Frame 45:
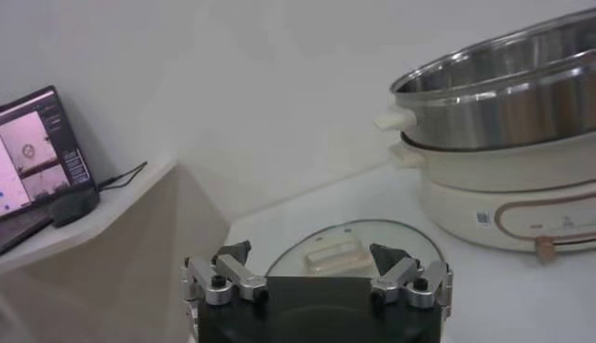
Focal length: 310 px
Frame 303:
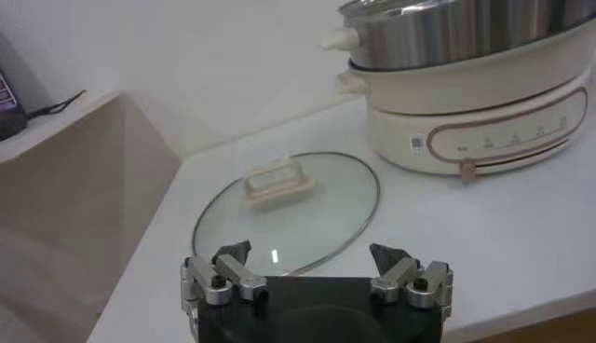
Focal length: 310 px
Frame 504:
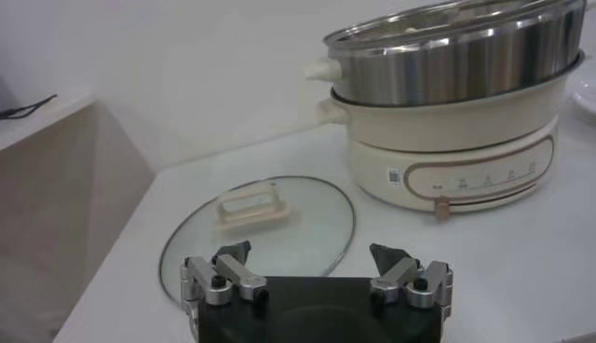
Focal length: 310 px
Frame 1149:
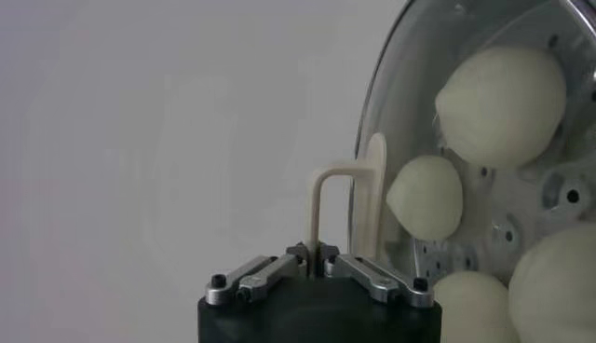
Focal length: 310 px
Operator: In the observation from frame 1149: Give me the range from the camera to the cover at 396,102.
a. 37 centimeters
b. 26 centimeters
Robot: b
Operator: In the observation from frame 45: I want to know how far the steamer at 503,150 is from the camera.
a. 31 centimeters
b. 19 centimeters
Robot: a
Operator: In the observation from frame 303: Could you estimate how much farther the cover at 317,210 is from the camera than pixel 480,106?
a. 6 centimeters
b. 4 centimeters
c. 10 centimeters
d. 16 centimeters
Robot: c
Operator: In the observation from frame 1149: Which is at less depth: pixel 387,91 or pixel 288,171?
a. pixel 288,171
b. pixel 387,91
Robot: b
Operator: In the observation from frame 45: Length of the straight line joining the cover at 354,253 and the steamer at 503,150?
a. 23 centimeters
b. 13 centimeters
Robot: a
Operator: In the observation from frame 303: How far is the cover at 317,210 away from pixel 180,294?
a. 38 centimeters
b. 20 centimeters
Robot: b
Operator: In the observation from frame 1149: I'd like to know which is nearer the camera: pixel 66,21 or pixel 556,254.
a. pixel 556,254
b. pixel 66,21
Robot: a
